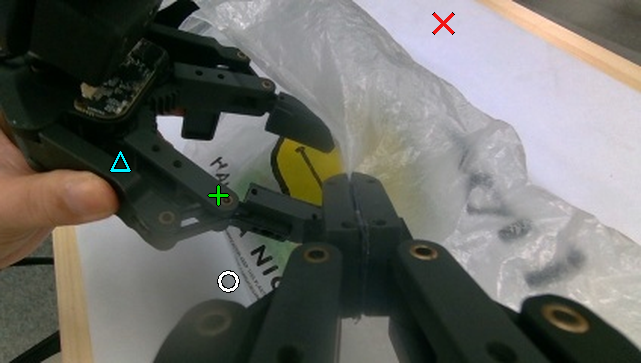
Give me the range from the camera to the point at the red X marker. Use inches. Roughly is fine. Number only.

15

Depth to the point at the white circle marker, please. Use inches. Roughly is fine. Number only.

10

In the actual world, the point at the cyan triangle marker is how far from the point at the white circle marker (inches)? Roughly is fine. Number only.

6

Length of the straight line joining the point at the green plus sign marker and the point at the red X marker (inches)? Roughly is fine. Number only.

14

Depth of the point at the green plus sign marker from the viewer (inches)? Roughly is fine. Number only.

5

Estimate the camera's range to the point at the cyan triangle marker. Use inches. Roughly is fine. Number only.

5

